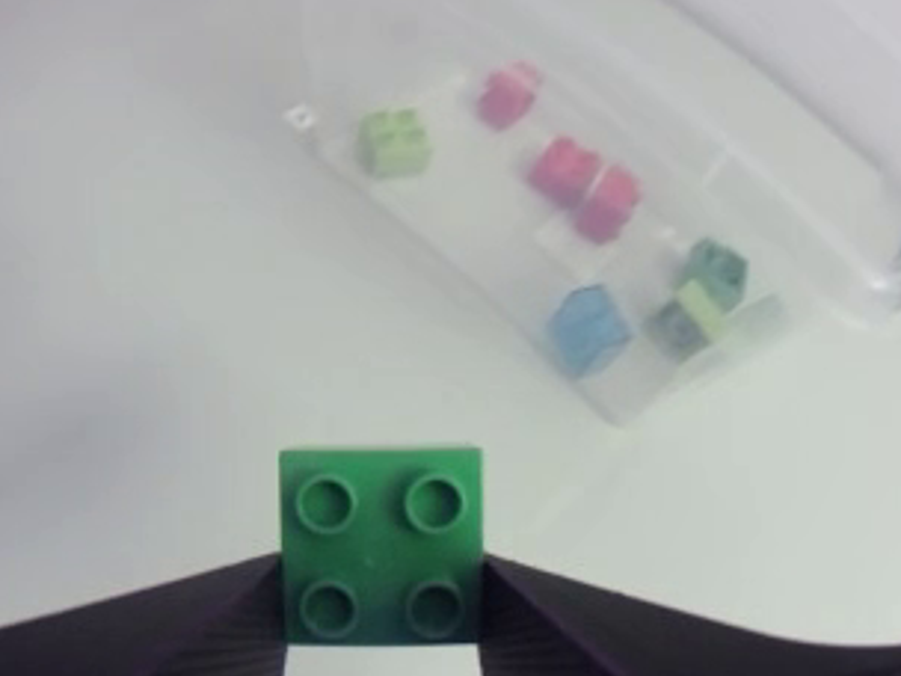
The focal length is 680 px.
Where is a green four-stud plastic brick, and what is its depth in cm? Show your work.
Location: (380, 505)
Edges: (284, 549), (482, 545)
Size in the image = √((482 - 284)² + (549 - 545)²) = 198 px
Physical size ≈ 2.9 cm
Depth = focal length × physical size / size in the image = 680 × 2.9 / 198 = 10.0 cm
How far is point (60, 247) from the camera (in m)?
0.318
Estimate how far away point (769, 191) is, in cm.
15.2
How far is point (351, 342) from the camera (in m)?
0.316
